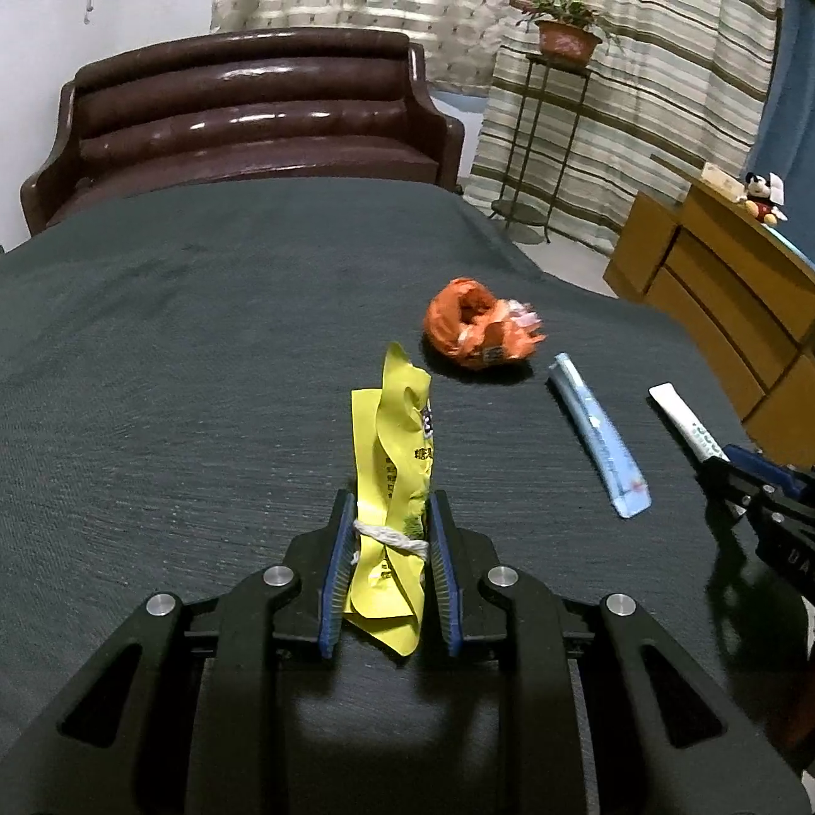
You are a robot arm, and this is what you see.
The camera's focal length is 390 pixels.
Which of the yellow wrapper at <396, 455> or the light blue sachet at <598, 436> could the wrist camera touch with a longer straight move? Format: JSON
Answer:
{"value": "the light blue sachet"}
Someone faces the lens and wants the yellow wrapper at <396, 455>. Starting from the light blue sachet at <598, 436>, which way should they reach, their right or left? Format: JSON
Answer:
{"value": "right"}
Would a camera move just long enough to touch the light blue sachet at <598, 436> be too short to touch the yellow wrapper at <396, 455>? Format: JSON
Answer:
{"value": "no"}
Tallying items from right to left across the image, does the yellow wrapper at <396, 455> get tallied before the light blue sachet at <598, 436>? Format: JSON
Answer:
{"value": "no"}
